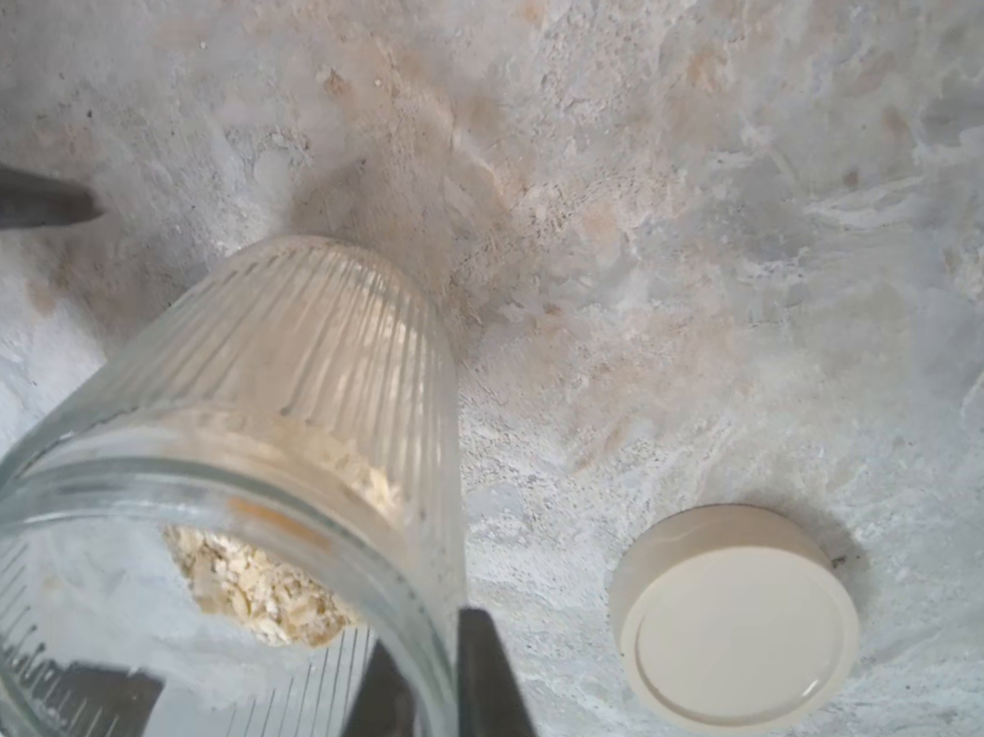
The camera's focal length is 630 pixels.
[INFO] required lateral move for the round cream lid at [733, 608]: Right.
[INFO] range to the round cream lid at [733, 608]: 21.8cm.
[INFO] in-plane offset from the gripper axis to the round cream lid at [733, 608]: 10.1cm to the right, 10.5cm down.
